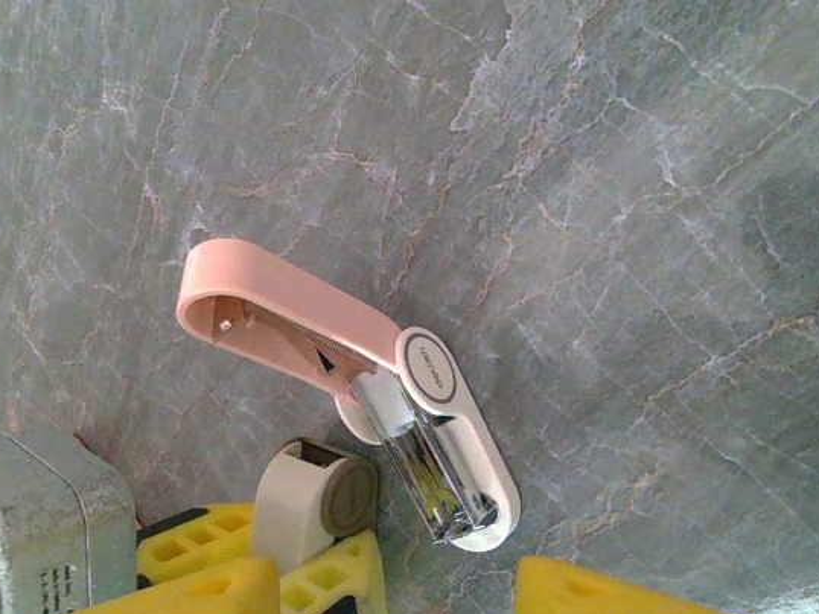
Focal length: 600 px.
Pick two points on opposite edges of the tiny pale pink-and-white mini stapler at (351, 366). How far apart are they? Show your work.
Real span ≈ 10.9 cm
Edges: (203, 242), (520, 508)
Apparent span = √((520 - 203)² + (508 - 242)²) = 414 px
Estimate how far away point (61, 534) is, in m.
0.108
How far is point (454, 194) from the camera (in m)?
0.166
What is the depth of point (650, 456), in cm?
14.8
